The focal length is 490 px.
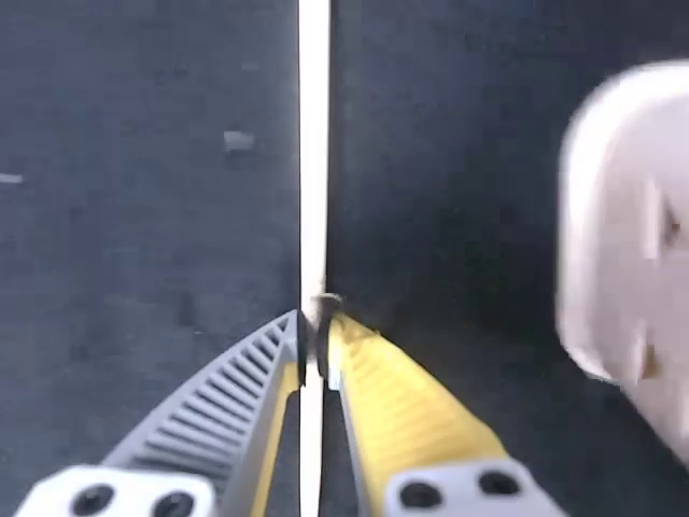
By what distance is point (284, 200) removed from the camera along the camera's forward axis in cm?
11.7

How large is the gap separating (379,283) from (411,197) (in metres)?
0.023

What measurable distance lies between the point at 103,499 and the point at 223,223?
0.212 ft

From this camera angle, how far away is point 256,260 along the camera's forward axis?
0.122m

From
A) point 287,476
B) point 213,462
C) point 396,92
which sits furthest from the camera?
point 287,476

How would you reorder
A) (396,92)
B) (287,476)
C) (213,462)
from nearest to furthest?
(213,462), (396,92), (287,476)

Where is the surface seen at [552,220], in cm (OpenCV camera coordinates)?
(5.3, -0.8, 11.9)

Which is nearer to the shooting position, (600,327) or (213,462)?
(213,462)

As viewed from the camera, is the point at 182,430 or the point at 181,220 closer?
the point at 182,430

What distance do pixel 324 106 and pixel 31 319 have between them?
93mm

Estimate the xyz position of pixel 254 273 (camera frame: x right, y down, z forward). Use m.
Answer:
(-0.020, 0.005, 0.123)

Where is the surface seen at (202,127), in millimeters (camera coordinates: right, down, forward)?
(-30, -28, 112)

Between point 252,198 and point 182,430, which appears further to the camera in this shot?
point 252,198

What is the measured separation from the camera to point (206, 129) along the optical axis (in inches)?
4.40

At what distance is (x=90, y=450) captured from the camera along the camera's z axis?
141 millimetres

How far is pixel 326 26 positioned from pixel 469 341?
0.279 feet

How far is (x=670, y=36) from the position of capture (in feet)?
0.346

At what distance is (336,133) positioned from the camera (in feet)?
0.366

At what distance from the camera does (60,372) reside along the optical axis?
0.133 meters

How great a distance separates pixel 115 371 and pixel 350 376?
0.068m

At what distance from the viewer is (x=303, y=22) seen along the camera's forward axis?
10.4cm

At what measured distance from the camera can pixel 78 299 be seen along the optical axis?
0.126 m

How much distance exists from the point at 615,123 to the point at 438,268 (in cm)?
5.1
